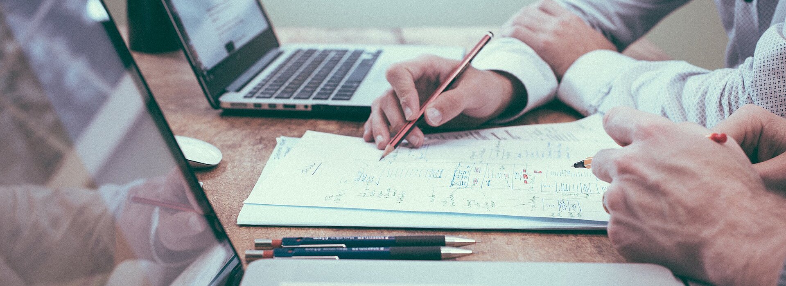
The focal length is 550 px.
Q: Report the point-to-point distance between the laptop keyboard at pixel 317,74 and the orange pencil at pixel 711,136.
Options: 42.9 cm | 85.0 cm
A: 42.9 cm
